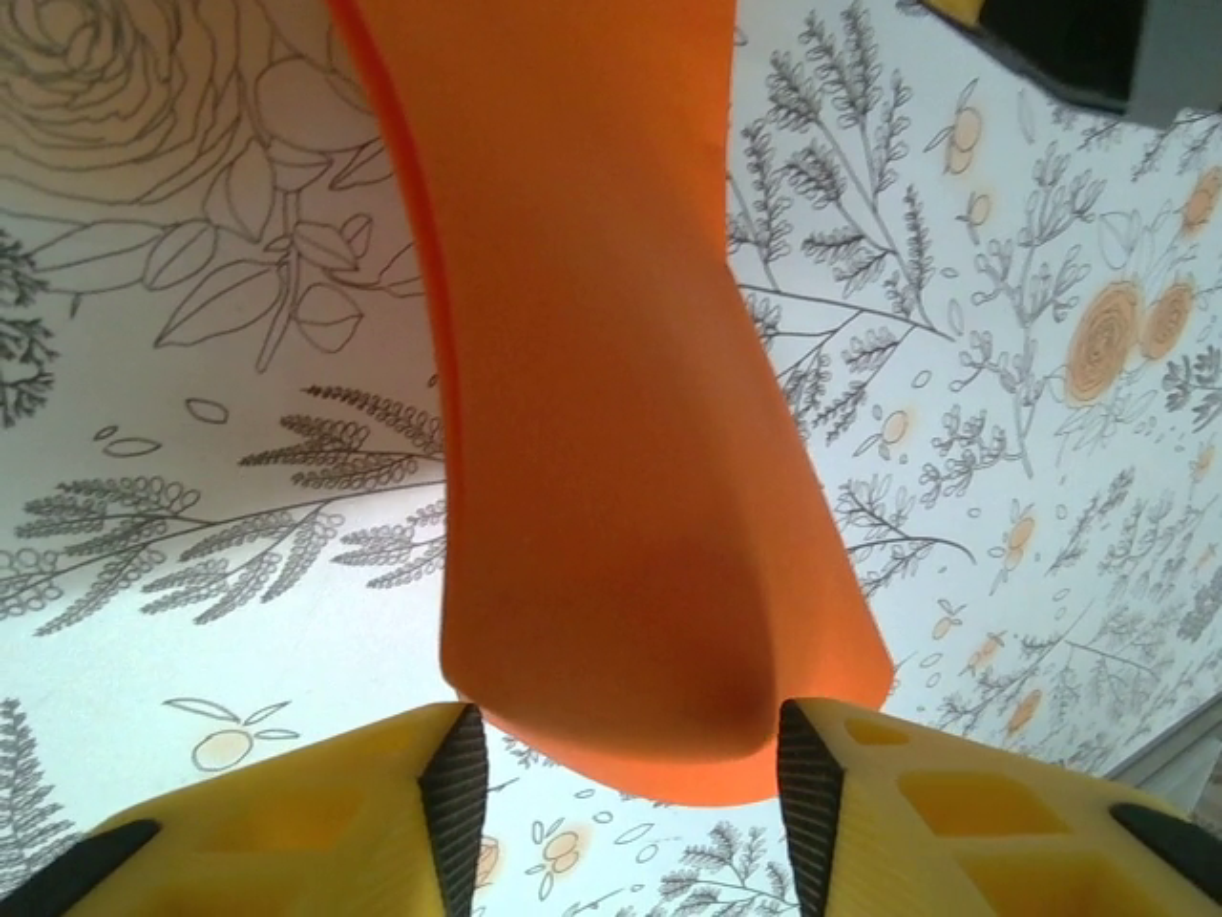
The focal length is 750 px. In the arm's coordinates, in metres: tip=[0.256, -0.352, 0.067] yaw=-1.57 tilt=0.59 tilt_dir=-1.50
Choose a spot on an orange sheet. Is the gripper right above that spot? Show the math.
Orange sheet: pixel (652, 587)
Where the gripper would land: (593, 691)
Error right in the image ≈ 0.010 m
Error up in the image ≈ 0.012 m
Image right, in the arm's axes = (cos(yaw), sin(yaw)) = (cos(-1.57), sin(-1.57)) = (0.001, -1.000)
Image up, in the arm's axes = (-sin(yaw), cos(yaw)) = (1.000, 0.001)
Move = error right × image right + error up × image up = 0.010 × (0.001, -1.000) + 0.012 × (1.000, 0.001) = (0.012, -0.010) m
Goal = tip + move = (0.256, -0.352) + (0.012, -0.010) = (0.268, -0.362) m
Distance to move = √(0.012² + (-0.010)²) = 0.016 m
Lined up (within 0.02 m)? 0.016 < 0.02, so yes
